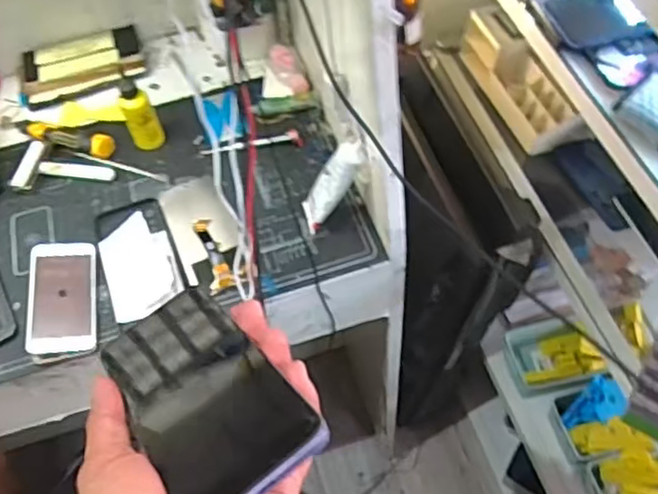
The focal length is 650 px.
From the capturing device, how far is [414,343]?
1.114m

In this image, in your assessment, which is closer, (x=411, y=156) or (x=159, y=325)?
(x=159, y=325)

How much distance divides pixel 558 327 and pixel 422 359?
0.802ft

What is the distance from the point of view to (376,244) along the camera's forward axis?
0.716 metres

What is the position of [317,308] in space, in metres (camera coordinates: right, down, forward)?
(-0.013, 0.069, 0.736)

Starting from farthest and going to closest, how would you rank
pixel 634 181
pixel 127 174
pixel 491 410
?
pixel 491 410 > pixel 127 174 > pixel 634 181

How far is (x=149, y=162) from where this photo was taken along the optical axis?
0.808m

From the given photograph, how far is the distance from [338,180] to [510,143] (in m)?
0.407

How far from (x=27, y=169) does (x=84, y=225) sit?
0.119 metres

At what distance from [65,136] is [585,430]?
85.4 cm

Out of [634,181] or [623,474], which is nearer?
[634,181]

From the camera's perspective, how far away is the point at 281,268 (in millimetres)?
707

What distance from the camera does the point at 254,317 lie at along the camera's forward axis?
358 millimetres

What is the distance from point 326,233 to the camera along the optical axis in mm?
725

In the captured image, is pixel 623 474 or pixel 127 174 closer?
pixel 127 174

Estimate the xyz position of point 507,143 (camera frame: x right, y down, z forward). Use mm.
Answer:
(268, -156, 977)

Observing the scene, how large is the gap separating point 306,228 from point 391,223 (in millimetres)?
118

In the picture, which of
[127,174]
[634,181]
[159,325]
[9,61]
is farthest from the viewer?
[9,61]

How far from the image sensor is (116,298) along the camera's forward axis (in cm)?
69.7

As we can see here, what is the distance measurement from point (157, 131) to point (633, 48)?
55.4cm

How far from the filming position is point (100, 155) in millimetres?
790

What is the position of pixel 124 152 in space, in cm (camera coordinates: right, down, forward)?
(-25.7, -11.9, 81.3)

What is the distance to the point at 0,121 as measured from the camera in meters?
0.836
